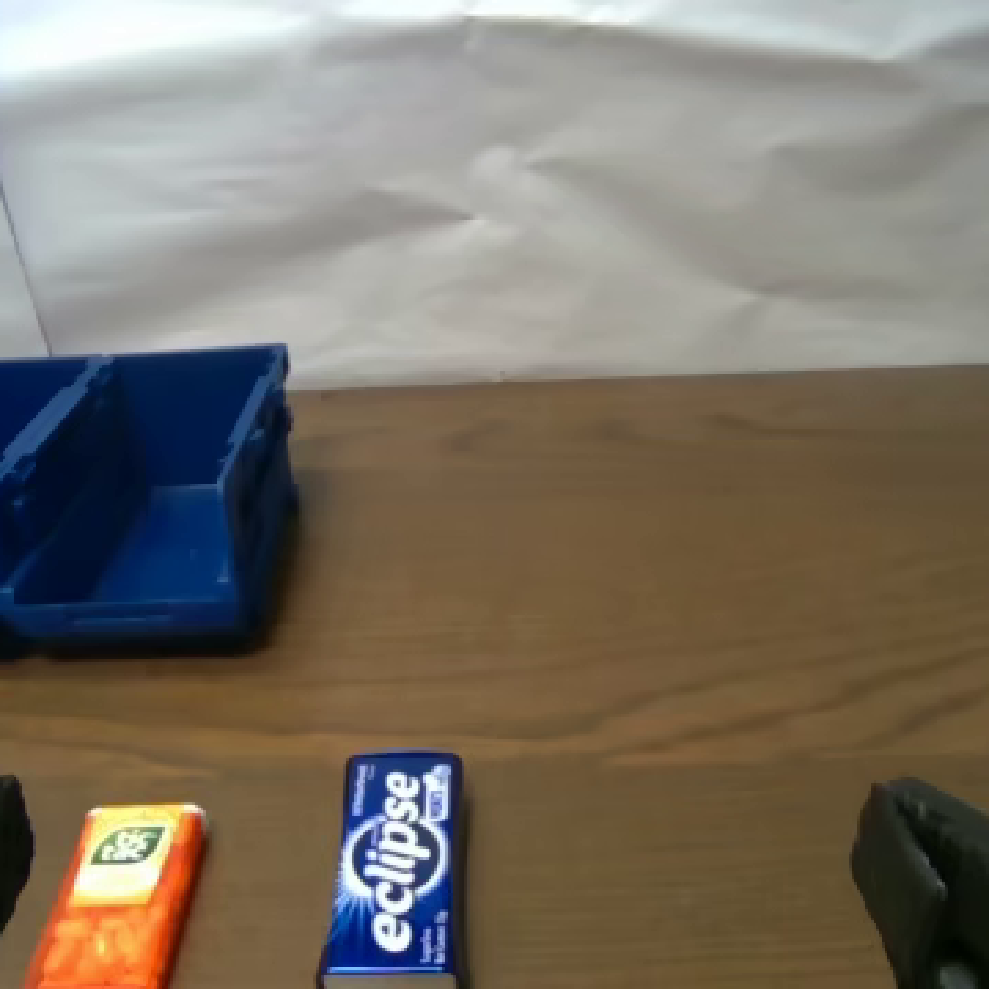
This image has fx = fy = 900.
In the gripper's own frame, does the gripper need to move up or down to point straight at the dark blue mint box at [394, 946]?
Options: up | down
down
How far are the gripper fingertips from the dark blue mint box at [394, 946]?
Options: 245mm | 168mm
168mm
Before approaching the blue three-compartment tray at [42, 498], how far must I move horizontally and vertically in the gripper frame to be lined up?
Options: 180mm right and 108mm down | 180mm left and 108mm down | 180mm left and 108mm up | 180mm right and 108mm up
180mm left and 108mm down
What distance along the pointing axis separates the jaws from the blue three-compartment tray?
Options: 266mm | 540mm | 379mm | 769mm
266mm
